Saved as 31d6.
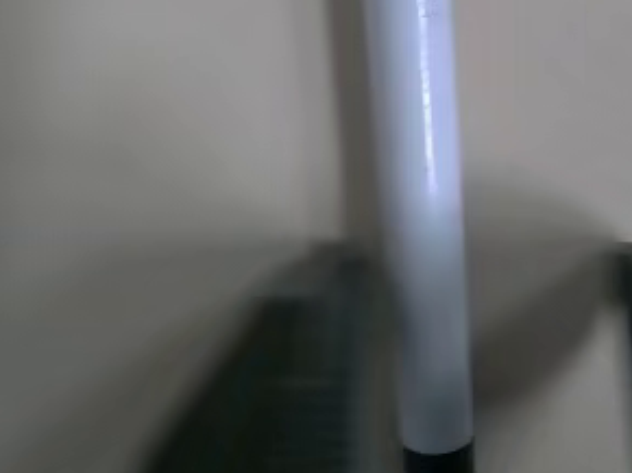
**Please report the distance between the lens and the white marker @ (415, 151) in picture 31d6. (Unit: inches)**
3.7

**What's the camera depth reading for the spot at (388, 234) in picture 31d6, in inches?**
3.9

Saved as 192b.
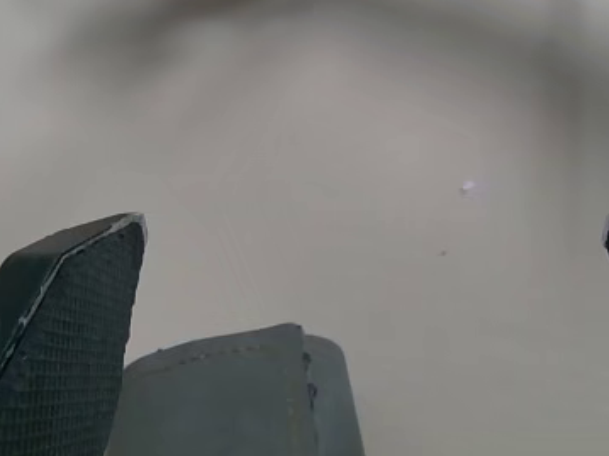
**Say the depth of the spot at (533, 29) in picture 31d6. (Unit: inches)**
3.6

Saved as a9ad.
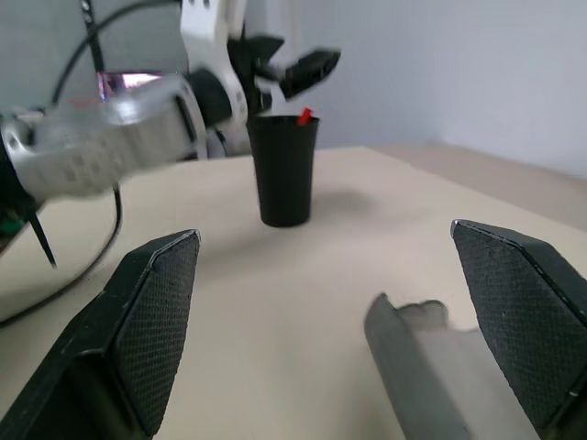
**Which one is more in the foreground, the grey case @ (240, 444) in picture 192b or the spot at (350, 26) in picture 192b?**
grey case @ (240, 444) in picture 192b

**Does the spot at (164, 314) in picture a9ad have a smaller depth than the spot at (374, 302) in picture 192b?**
yes

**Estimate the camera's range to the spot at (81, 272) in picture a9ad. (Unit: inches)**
12.6

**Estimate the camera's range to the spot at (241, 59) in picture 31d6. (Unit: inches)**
3.8

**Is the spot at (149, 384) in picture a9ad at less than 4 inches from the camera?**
yes

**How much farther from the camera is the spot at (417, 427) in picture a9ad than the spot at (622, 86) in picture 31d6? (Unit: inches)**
3.0

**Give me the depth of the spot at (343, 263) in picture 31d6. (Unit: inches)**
4.0

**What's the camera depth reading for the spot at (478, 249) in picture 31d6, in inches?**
3.9

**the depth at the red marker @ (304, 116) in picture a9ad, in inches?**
15.5

